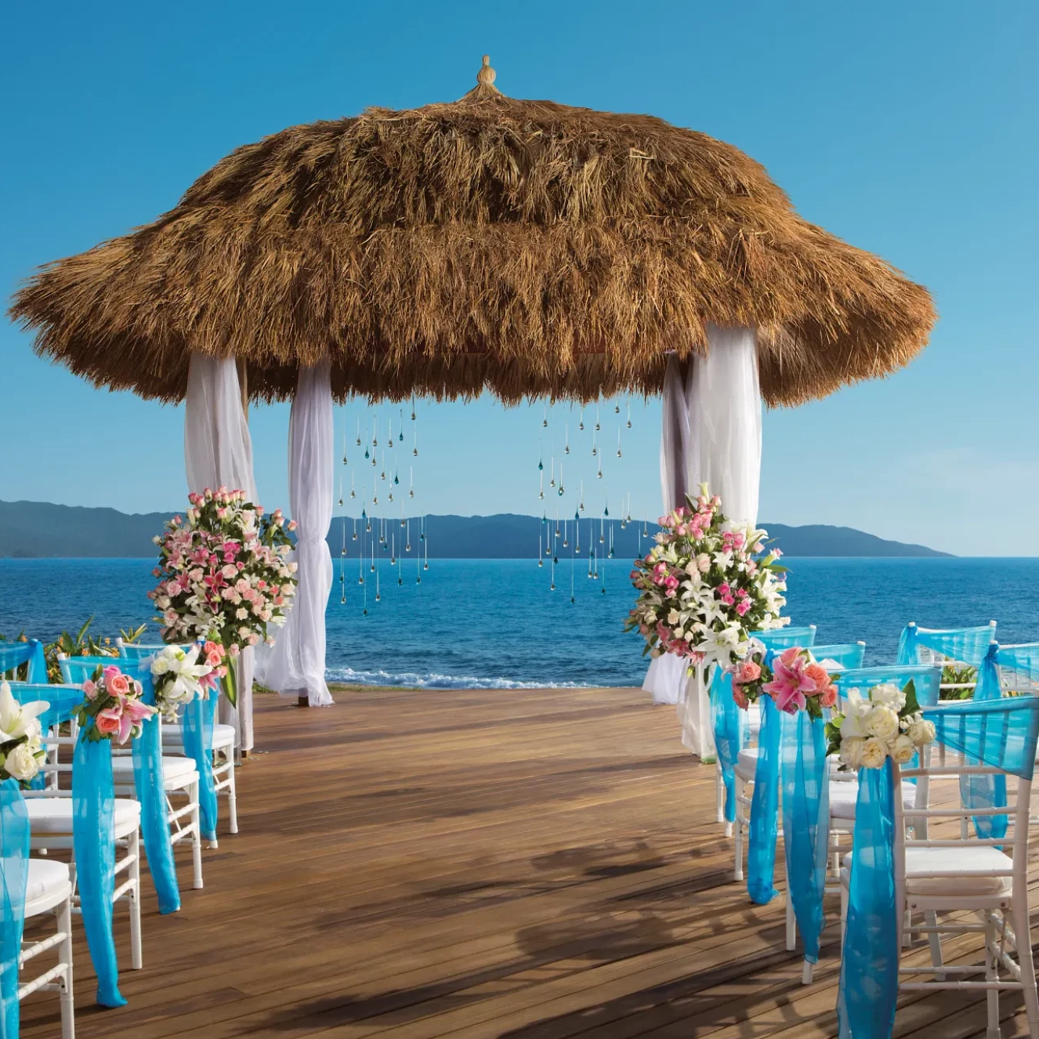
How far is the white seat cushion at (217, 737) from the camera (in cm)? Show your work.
Opposite edges: (159, 737), (236, 737)
Actual size ~ 34.3 cm
Size in pixels = 236 - 159 = 77 px
Focal length ~ 1090 px
Distance = focal length * actual size / size in pixels = 1090 * 34.3 / 77 = 485.5 cm
